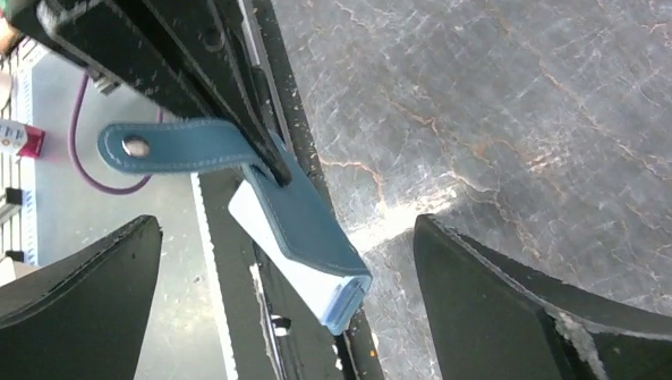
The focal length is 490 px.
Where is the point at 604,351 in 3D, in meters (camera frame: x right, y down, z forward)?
(0.033, 0.020, 0.064)

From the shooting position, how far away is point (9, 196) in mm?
744

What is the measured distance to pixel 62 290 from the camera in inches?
3.30

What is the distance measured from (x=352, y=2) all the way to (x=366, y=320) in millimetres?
297

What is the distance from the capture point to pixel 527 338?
83 millimetres

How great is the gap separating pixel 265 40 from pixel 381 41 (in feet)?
0.48

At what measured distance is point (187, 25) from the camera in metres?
0.17

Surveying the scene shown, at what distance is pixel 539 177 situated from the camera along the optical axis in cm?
36.2

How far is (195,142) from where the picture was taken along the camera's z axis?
0.18 metres

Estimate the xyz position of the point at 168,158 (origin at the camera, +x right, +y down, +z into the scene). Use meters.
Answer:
(-0.059, -0.011, 0.167)

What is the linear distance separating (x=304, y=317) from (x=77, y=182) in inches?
17.09

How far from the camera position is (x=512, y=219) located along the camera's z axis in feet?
1.20

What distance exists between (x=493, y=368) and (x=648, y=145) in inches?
11.68

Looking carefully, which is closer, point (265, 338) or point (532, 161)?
point (532, 161)

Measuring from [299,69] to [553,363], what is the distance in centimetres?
45.2

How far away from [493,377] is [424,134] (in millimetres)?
330

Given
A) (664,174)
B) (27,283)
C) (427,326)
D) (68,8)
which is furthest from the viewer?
(427,326)

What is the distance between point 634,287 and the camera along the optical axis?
324 mm

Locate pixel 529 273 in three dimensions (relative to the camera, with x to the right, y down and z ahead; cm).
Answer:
(3.8, 1.6, 10.1)

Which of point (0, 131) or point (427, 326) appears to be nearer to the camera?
point (427, 326)

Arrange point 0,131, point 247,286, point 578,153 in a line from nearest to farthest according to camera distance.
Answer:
point 578,153, point 247,286, point 0,131

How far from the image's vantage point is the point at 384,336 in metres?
0.40

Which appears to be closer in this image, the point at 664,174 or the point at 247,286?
the point at 664,174
